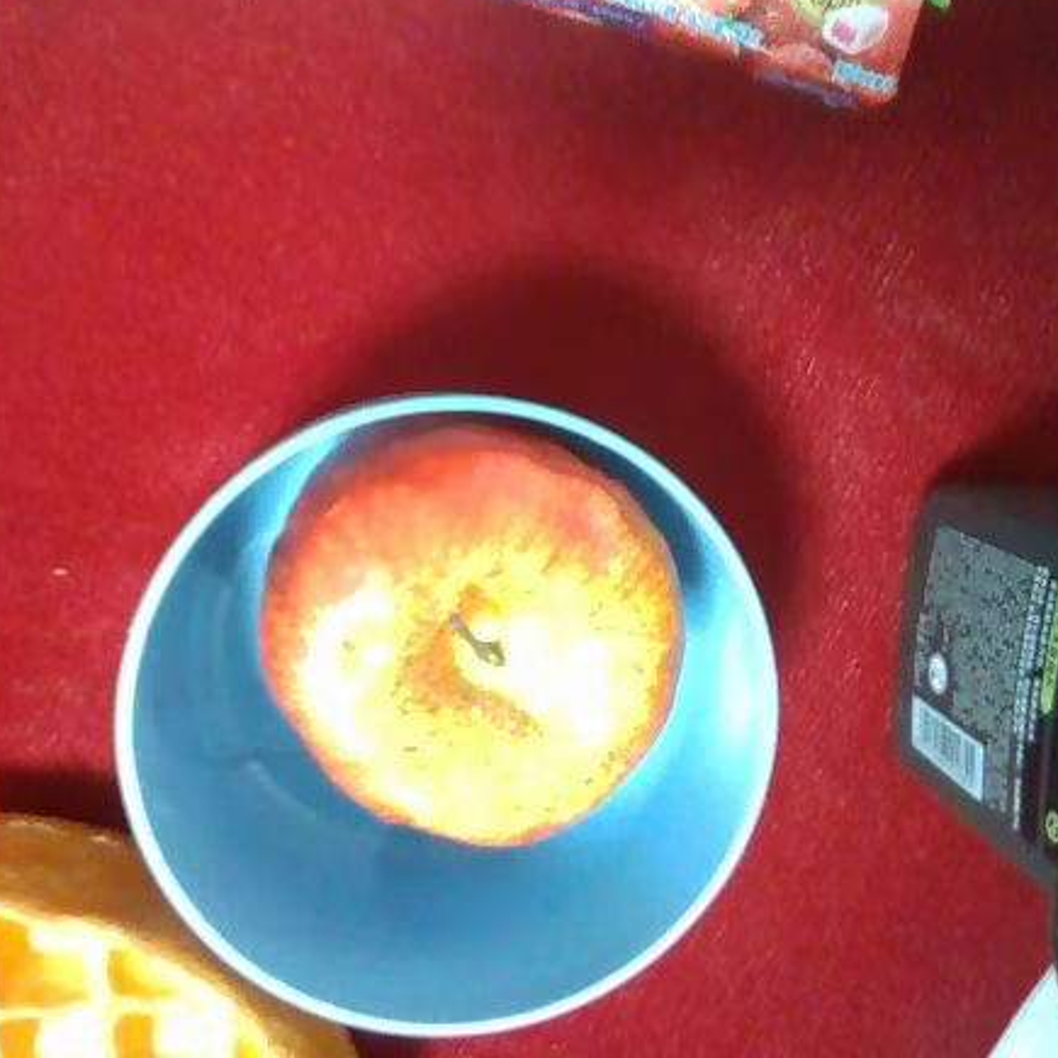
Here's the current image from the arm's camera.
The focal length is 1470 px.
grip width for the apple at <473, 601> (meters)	0.070
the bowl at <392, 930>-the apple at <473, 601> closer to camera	apple
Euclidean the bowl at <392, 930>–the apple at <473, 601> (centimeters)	8.3
